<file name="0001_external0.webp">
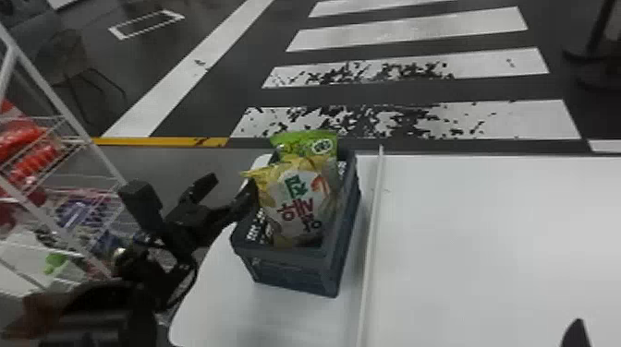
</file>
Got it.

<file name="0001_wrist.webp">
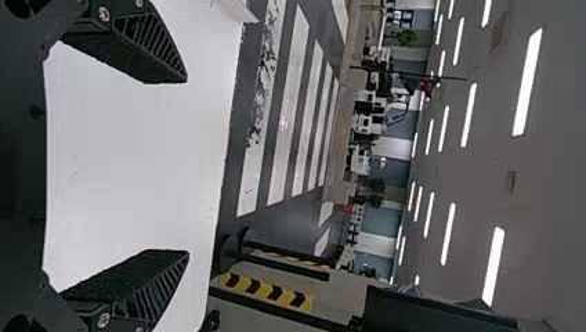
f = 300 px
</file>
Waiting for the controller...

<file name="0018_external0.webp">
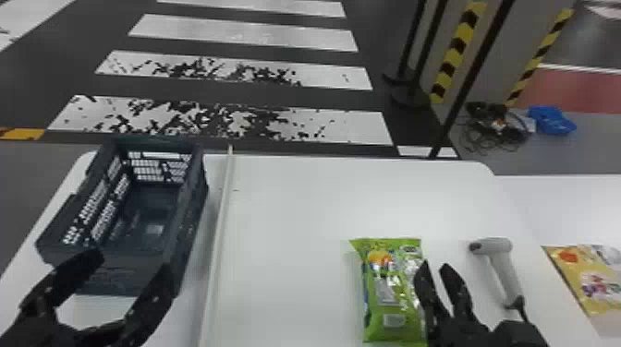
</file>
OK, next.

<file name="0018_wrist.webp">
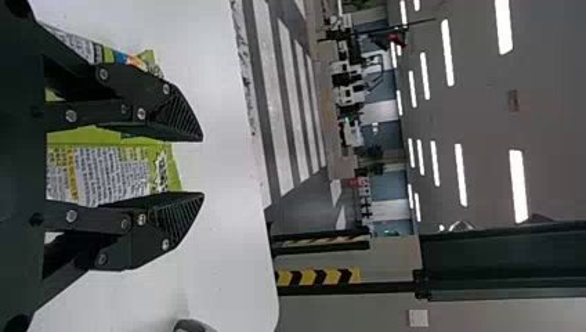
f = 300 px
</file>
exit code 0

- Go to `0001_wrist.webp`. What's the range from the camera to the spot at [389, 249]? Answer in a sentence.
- It's roughly 14.34 metres from the lens.
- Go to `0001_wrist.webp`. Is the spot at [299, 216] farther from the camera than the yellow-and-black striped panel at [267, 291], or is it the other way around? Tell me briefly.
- Farther: the spot at [299, 216]
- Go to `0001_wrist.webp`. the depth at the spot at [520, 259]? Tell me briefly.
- 3.11 metres, roughly.
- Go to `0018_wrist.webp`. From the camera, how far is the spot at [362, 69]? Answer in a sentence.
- Its depth is about 10.42 metres.
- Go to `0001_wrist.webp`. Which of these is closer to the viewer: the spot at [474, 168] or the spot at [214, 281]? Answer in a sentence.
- That's the spot at [214, 281].
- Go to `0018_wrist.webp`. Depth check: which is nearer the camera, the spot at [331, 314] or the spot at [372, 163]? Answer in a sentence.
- The spot at [331, 314] is closest.
